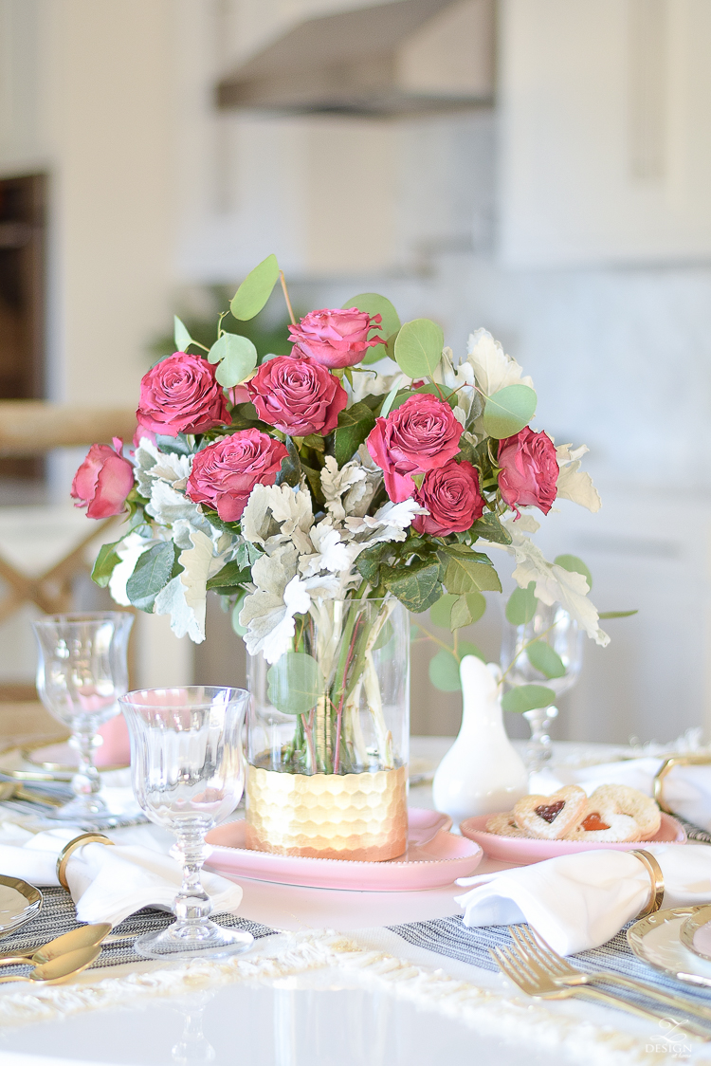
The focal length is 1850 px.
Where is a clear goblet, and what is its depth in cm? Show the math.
Location: (189, 797)
Edge pixels: (185, 688), (193, 956)
Size in pixels = √((193 - 185)² + (956 - 688)²) = 268 px
Actual size ≈ 18.5 cm
Depth = focal length × actual size / size in pixels = 1850 × 18.5 / 268 = 127.7 cm
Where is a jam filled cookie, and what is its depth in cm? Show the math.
Location: (627, 808)
Edge pixels: (592, 793), (660, 823)
Size in pixels = √((660 - 592)² + (823 - 793)²) = 74 px
Actual size ≈ 5.8 cm
Depth = focal length × actual size / size in pixels = 1850 × 5.8 / 74 = 145.0 cm
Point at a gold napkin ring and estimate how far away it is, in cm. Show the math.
Location: (653, 879)
Edge pixels: (648, 852), (652, 913)
Size in pixels = √((652 - 648)² + (913 - 852)²) = 61 px
Actual size ≈ 4.4 cm
Depth = focal length × actual size / size in pixels = 1850 × 4.4 / 61 = 133.4 cm
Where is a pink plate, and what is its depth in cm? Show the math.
Location: (389, 875)
Edge pixels: (206, 862), (481, 858)
Size in pixels = √((481 - 206)² + (862 - 858)²) = 275 px
Actual size ≈ 20.4 cm
Depth = focal length × actual size / size in pixels = 1850 × 20.4 / 275 = 137.2 cm
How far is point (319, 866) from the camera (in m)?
1.35
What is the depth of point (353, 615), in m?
1.37
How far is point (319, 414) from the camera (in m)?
1.32
